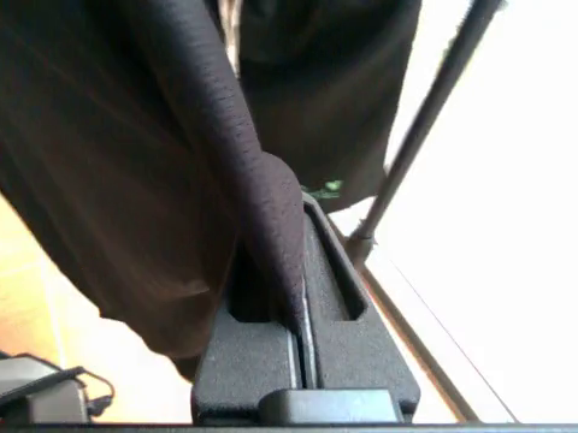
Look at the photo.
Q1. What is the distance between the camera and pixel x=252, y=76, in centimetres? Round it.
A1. Its depth is about 52 cm.

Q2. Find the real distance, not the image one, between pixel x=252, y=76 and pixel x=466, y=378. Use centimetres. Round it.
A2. approx 106 cm

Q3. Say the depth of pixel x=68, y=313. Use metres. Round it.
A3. Somewhere near 1.07 m.

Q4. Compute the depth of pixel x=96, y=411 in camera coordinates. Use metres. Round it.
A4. Around 0.78 m.

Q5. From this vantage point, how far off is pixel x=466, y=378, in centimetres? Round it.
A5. Approximately 115 cm.

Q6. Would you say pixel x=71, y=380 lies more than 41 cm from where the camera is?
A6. Yep

